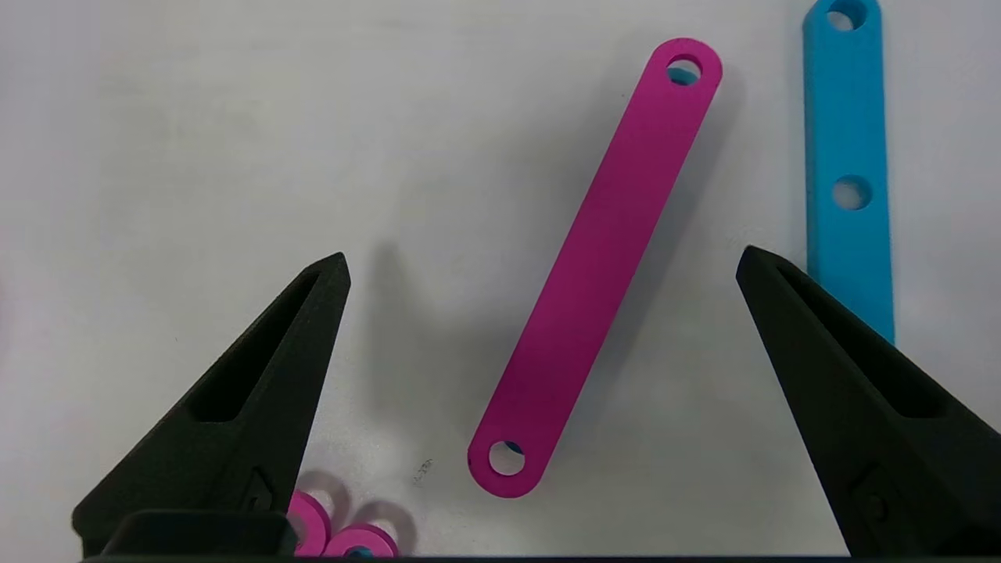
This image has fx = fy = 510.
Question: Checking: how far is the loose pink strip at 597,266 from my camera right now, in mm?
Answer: ~131 mm.

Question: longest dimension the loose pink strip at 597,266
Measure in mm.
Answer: ~130 mm.

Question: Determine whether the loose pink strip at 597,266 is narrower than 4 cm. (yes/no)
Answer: Yes.

